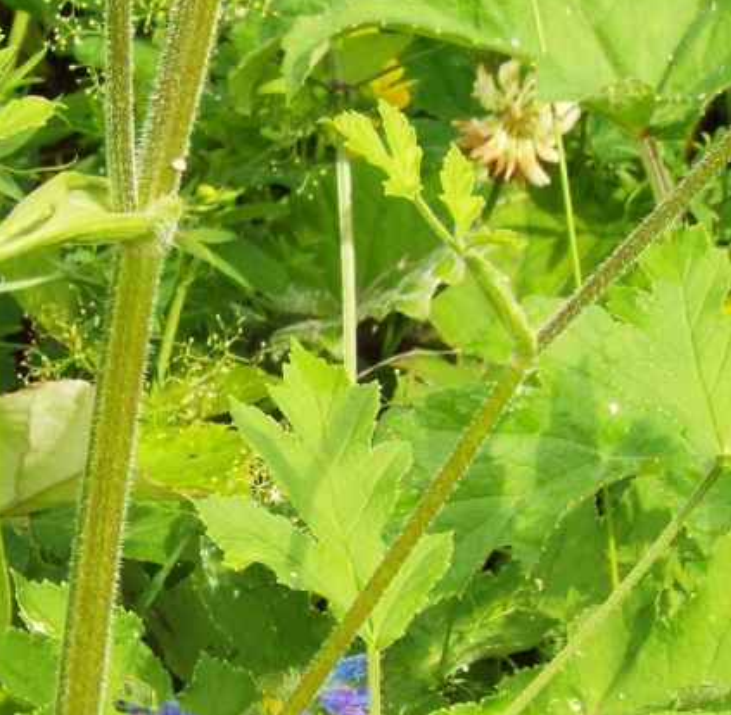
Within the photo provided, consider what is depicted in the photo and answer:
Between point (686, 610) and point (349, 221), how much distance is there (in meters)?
0.67

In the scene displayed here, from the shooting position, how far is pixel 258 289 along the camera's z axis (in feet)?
8.91

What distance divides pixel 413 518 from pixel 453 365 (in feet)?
3.87

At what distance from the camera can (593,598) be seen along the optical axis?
7.26ft

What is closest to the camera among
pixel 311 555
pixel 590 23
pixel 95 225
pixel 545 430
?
pixel 95 225

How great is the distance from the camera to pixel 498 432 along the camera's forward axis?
7.14 ft

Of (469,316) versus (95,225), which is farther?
(469,316)

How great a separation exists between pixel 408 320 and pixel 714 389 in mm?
987

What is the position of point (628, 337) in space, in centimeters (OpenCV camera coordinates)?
(26, -2, 212)

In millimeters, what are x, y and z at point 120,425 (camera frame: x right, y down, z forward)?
(-178, 49, 1512)

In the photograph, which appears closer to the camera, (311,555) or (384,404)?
(311,555)

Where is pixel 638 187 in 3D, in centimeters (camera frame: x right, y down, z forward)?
(38, -24, 296)

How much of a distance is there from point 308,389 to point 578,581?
0.51m

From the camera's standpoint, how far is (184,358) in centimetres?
249

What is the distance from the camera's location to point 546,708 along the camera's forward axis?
6.41ft

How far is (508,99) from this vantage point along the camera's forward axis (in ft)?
9.16

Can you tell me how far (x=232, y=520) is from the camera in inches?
75.2

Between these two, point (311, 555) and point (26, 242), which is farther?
point (311, 555)

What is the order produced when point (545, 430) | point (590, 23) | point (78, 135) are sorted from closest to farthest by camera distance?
point (545, 430) → point (590, 23) → point (78, 135)

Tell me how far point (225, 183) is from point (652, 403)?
85 centimetres

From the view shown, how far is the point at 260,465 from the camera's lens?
238 centimetres

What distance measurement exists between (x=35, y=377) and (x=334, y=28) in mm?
578

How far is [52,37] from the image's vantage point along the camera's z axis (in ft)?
9.79
